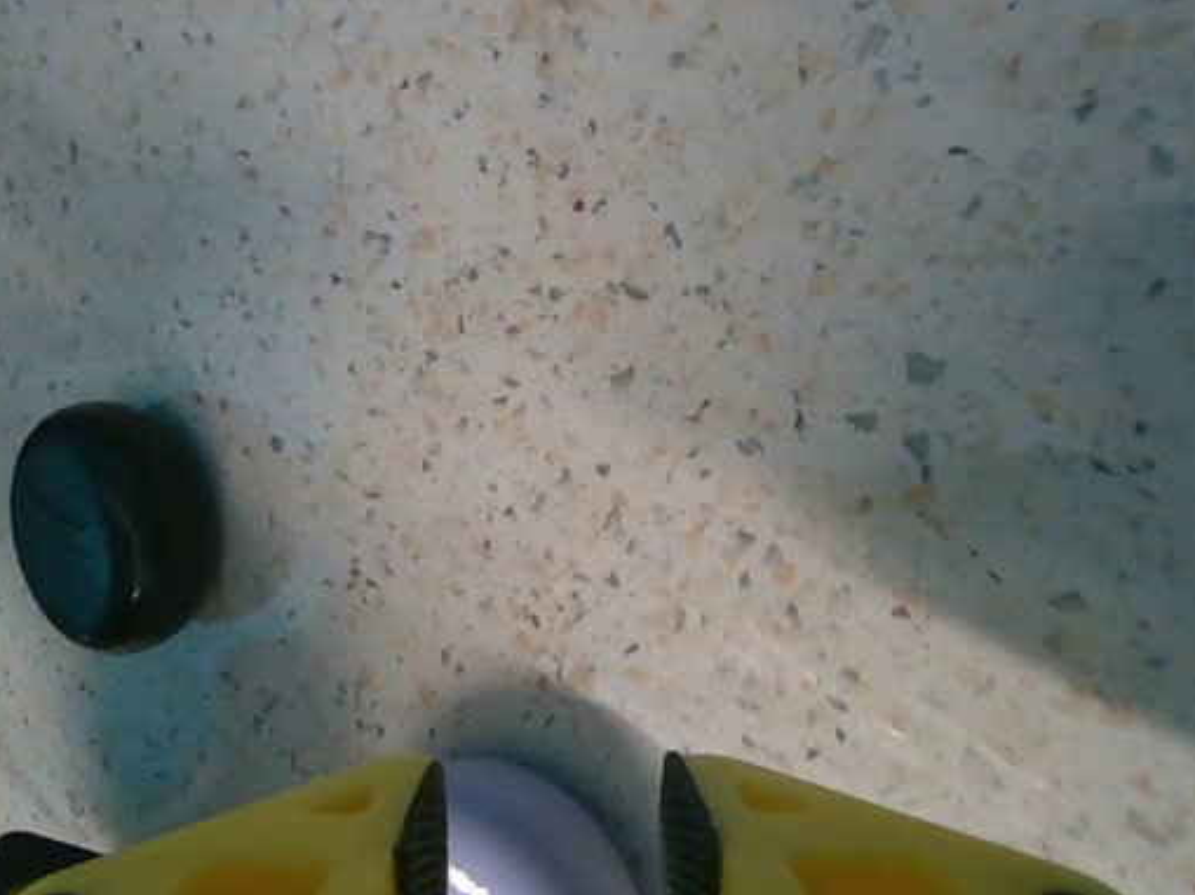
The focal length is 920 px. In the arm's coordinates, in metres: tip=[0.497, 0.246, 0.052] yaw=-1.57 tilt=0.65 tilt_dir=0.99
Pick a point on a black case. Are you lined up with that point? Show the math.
Black case: pixel (113, 525)
Spot straight below the gripper: (700, 680)
Error right in the picture ≈ -0.105 m
Error up in the picture ≈ 0.014 m
Picture right, in the arm's axes = (cos(yaw), sin(yaw)) = (cos(-1.57), sin(-1.57)) = (0.001, -1.000)
Picture up, in the arm's axes = (-sin(yaw), cos(yaw)) = (1.000, 0.001)
Move = error right * picture right + error up * picture up = -0.105 * (0.001, -1.000) + 0.014 * (1.000, 0.001) = (0.014, 0.105) m
New position = tip + move = (0.497, 0.246) + (0.014, 0.105) = (0.511, 0.351) m
Length of the move = sqrt(0.014^2 + 0.105^2) = 0.106 m
Lined up (within 0.02 m)? 0.106 >= 0.02, so no
